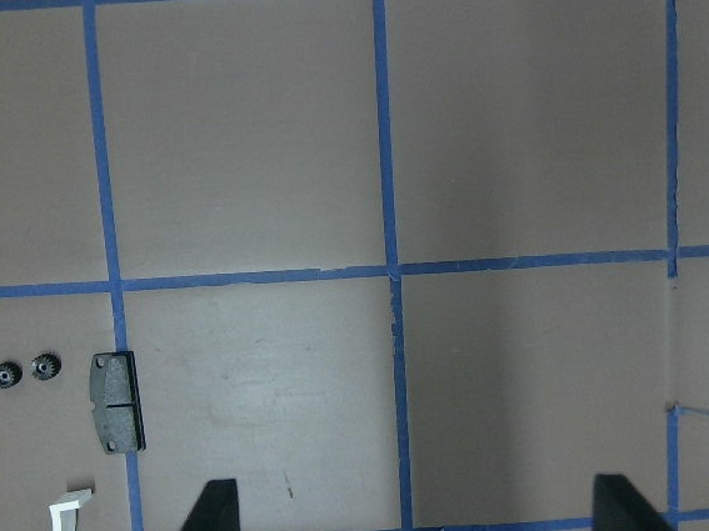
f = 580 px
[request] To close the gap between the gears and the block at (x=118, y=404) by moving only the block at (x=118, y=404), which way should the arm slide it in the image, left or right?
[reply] Left.
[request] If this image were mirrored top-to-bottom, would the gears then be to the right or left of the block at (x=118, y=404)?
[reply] Left.
